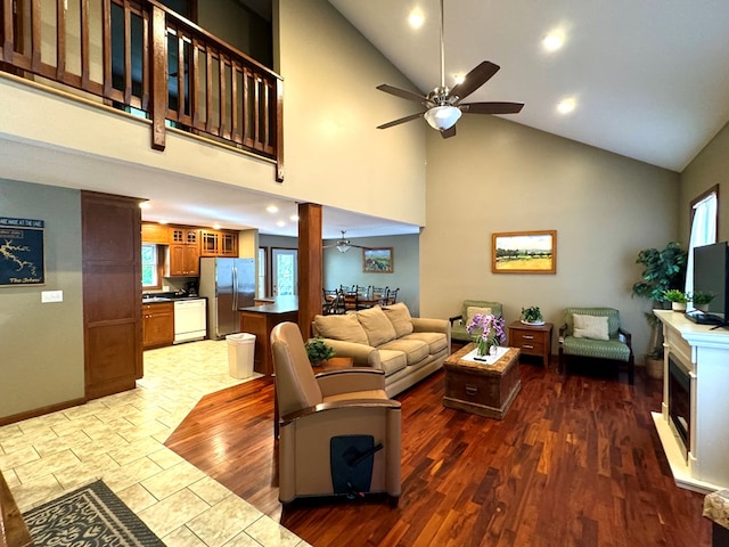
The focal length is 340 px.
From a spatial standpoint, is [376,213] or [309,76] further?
[376,213]

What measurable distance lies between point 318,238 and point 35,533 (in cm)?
321

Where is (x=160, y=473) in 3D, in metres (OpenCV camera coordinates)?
(-1.54, 1.50, 2.54)

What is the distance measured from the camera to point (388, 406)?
221 cm

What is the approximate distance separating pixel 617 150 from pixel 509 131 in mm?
1641

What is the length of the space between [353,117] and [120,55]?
3313 millimetres

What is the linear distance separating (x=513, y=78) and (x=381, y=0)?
1.78 m

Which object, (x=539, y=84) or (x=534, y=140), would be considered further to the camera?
(x=534, y=140)

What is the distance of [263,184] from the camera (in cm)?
337

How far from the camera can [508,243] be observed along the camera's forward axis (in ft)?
19.5

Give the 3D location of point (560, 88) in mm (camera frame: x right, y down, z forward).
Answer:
(2199, -2072, 3775)

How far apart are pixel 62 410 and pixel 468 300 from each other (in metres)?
5.97

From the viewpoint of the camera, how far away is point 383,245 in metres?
9.87

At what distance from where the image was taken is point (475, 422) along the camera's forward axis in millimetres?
3377

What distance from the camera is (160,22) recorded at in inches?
97.7

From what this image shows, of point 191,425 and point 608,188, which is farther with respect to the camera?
point 608,188

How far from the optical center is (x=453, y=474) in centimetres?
253

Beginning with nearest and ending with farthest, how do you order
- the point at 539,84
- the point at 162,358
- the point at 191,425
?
the point at 191,425, the point at 539,84, the point at 162,358

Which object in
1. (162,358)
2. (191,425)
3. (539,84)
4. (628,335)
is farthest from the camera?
(162,358)

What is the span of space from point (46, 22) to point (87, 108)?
206 centimetres

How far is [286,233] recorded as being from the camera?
8750 millimetres

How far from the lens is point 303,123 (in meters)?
3.85

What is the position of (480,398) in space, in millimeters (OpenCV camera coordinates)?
(1210, 1306, 3531)
